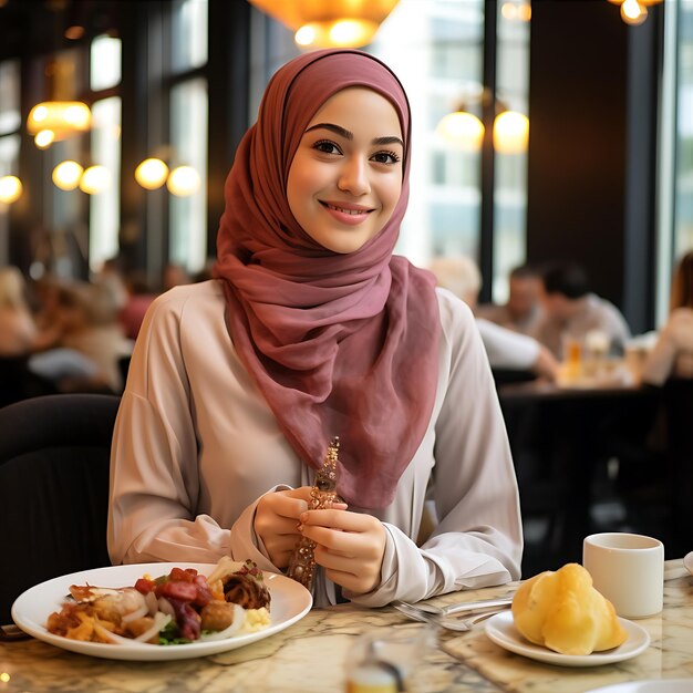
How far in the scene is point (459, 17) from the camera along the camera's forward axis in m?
7.43

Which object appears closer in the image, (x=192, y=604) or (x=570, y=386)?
(x=192, y=604)

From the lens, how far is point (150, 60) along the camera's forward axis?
10.5 meters

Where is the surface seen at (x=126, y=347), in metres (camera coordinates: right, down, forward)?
(-1.19, 0.00, 5.60)

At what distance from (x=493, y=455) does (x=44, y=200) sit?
11552mm

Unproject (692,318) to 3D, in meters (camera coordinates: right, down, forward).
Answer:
(1.51, -0.12, 4.50)

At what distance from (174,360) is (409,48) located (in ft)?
21.3

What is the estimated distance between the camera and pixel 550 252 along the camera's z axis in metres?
6.82

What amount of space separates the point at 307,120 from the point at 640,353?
4.08m

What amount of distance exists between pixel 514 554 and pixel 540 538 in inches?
118

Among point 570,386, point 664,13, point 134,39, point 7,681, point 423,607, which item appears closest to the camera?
point 7,681

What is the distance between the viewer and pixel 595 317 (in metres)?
6.06

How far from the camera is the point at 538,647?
1.03 metres

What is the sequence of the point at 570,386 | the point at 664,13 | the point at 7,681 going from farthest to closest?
the point at 664,13, the point at 570,386, the point at 7,681

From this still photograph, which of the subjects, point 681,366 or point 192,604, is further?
point 681,366

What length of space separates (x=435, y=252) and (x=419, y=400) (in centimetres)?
626

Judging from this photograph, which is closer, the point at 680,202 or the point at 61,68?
the point at 680,202

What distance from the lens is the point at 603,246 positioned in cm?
650

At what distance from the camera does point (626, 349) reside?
216 inches

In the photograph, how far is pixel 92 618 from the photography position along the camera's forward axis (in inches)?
39.8

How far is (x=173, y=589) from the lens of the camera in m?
1.01

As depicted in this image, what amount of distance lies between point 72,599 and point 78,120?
6.45 meters

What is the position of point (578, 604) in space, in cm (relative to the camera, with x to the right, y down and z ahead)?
(23, 25, 101)
